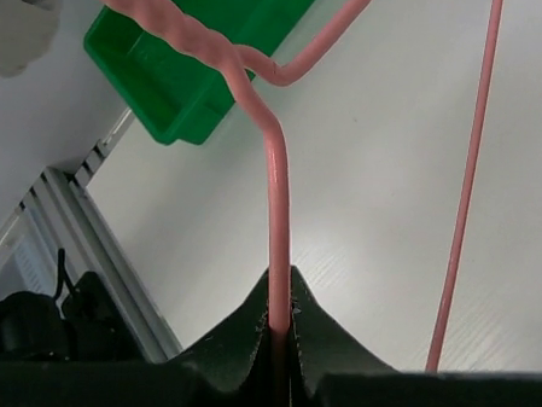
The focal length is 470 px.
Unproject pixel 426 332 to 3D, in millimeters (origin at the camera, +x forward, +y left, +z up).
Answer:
(378, -127, -105)

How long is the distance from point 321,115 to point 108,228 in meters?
0.328

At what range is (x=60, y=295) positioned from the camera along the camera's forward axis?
0.633 meters

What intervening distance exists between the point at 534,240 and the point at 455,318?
0.278 ft

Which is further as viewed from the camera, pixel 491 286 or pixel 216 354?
pixel 491 286

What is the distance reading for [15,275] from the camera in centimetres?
71.3

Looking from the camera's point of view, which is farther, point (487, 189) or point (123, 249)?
point (123, 249)

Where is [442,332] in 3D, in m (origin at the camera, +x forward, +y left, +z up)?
(0.371, -0.138, -0.104)

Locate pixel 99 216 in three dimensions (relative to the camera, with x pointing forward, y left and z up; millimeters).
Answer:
(648, 231, -18)

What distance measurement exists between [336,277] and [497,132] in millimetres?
186

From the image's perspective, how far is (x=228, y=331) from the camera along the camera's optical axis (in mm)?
95

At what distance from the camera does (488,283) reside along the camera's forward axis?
361 mm

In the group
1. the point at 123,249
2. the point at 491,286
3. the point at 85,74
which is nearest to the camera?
the point at 491,286

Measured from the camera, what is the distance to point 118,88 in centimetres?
58.1

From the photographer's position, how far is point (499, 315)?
13.84 inches

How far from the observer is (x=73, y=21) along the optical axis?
0.623m

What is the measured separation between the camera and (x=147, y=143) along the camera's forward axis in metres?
0.617

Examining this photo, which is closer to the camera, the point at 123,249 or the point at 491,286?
the point at 491,286

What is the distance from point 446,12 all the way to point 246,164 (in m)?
0.247

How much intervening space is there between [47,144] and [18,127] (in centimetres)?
5.0

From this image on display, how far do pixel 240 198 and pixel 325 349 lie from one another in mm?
431

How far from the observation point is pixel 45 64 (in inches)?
25.11

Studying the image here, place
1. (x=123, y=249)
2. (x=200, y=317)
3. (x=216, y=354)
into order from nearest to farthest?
(x=216, y=354), (x=200, y=317), (x=123, y=249)
